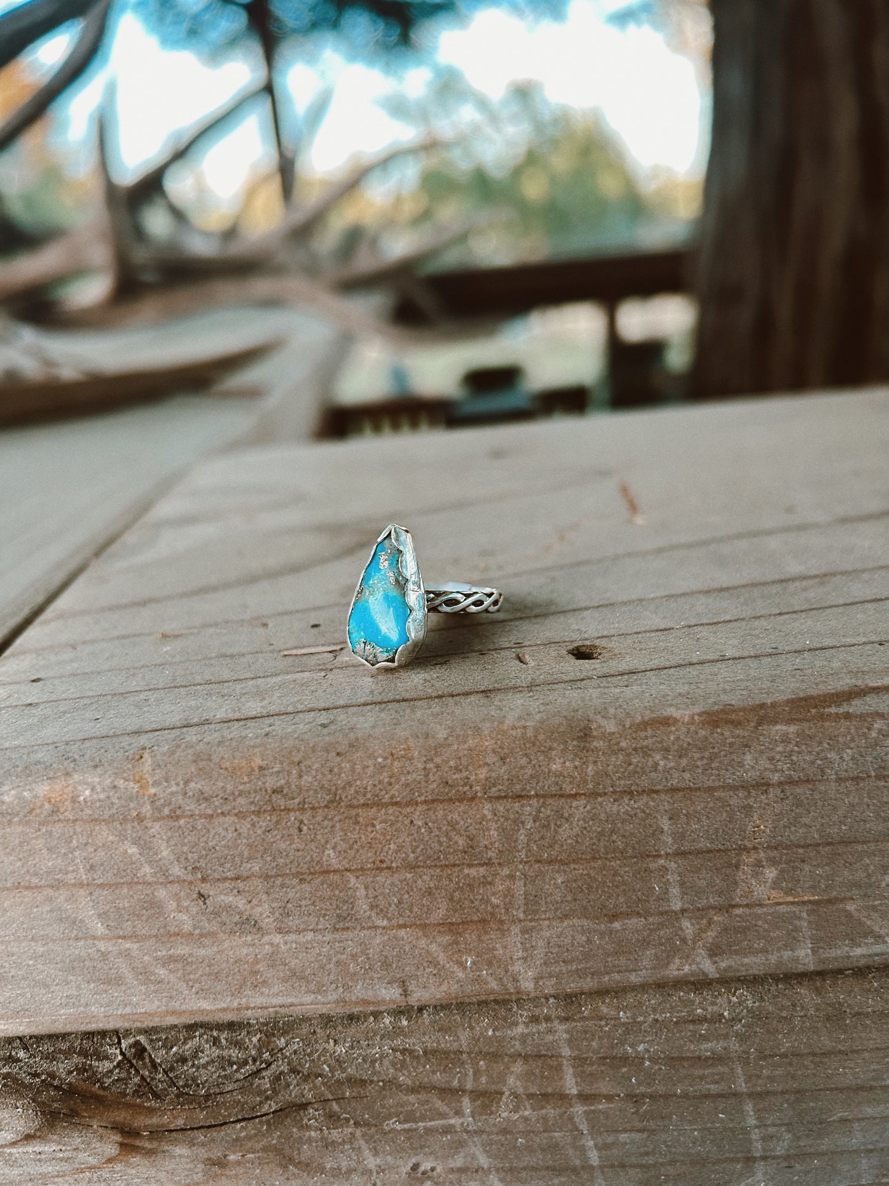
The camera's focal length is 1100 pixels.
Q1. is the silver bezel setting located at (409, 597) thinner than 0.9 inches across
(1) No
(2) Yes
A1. (2)

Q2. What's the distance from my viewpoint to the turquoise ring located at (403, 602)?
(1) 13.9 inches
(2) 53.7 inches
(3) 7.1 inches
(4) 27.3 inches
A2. (3)

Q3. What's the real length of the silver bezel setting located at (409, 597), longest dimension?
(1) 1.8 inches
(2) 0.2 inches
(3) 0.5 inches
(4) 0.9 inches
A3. (4)

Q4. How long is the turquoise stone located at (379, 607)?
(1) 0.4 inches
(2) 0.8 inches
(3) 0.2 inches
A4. (2)

